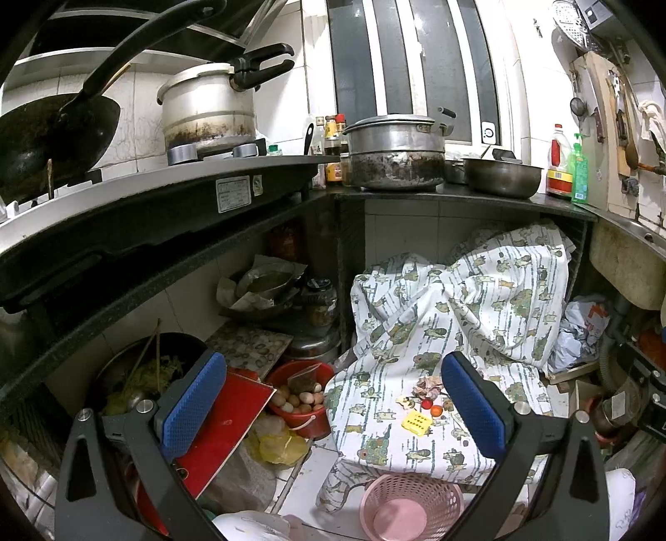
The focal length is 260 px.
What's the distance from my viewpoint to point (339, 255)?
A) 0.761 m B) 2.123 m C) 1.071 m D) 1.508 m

A

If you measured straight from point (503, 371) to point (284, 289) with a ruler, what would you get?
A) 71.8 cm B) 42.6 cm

A

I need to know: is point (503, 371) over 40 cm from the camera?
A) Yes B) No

A

